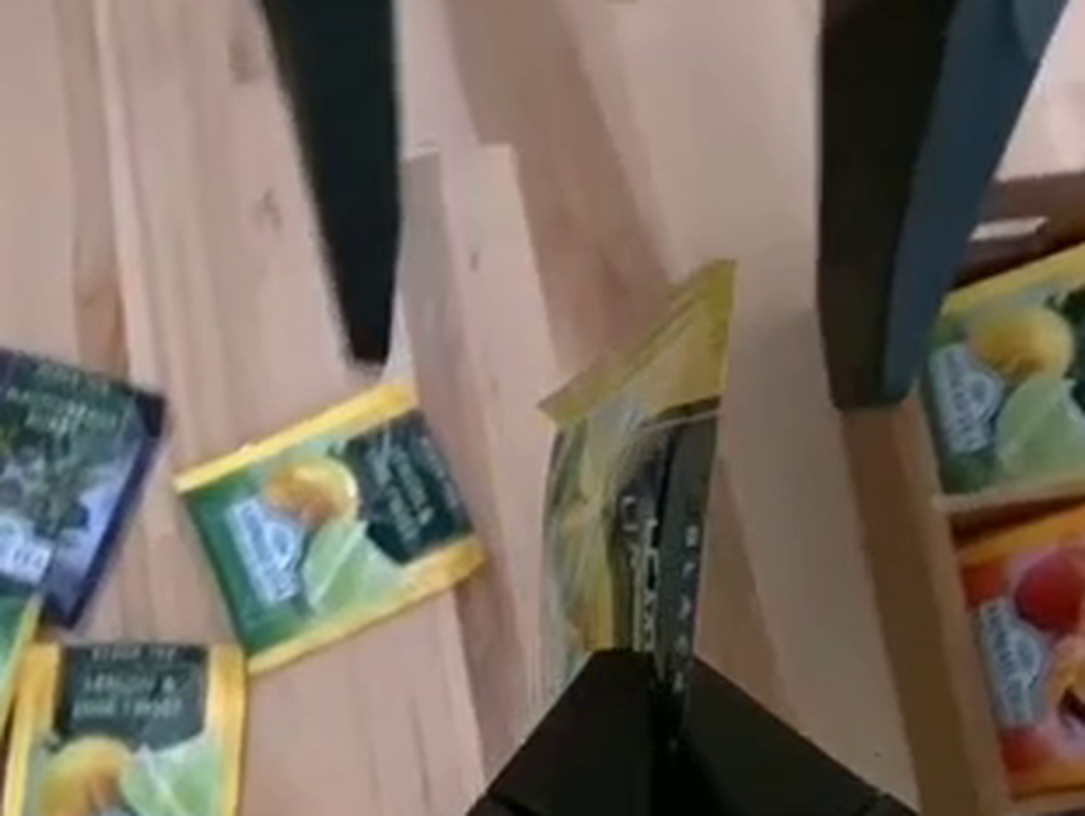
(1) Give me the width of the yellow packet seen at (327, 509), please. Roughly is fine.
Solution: 7 centimeters.
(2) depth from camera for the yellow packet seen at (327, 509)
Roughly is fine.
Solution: 34 centimeters.
